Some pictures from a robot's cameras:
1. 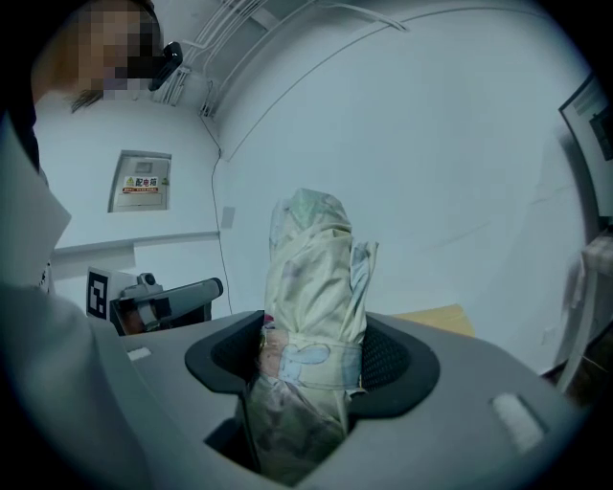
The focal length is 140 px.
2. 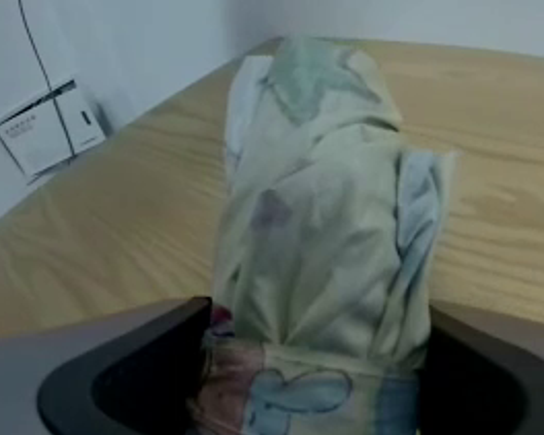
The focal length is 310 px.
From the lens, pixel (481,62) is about 0.26 m away.
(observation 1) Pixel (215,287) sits 0.15 m from the camera.
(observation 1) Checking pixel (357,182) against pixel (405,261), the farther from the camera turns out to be pixel (357,182).
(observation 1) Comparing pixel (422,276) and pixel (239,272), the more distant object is pixel (239,272).
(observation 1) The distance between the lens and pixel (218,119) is 1.23 m.
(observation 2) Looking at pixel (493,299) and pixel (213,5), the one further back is pixel (213,5).
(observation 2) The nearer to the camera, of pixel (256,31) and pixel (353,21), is pixel (353,21).
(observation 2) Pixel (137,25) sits 0.63 m from the camera.
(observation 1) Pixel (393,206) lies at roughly 0.48 m from the camera.
